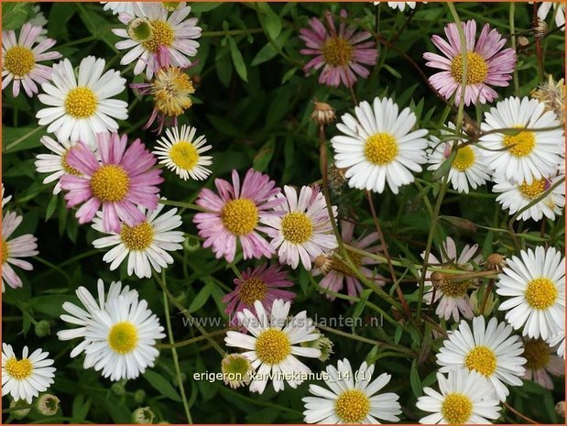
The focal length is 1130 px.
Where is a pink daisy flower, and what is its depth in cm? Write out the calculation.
Pixel: (112, 181)
Opposite edges: (62, 176), (158, 189)
Apparent size = √((158 − 62)² + (189 − 176)²) = 97 px
Actual size ≈ 2.0 cm
Depth = focal length × actual size / apparent size = 1130 × 2.0 / 97 = 23.3 cm
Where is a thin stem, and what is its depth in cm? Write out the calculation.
Pixel: (387, 256)
Opposite edges: (366, 191), (408, 318)
Apparent size = √((408 − 366)² + (318 − 191)²) = 134 px
Actual size ≈ 2.8 cm
Depth = focal length × actual size / apparent size = 1130 × 2.8 / 134 = 23.6 cm
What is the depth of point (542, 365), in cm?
27.1
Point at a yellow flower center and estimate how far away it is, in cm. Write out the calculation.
Pixel: (172, 92)
Opposite edges: (169, 67), (175, 116)
Apparent size = √((175 − 169)² + (116 − 67)²) = 49 px
Actual size ≈ 1.1 cm
Depth = focal length × actual size / apparent size = 1130 × 1.1 / 49 = 25.4 cm
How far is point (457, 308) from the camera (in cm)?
25.1
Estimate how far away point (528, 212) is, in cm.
24.7
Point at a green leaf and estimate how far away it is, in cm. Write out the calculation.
Pixel: (237, 60)
Opposite edges: (229, 37), (246, 81)
Apparent size = √((246 − 229)² + (81 − 37)²) = 47 px
Actual size ≈ 1.1 cm
Depth = focal length × actual size / apparent size = 1130 × 1.1 / 47 = 26.4 cm
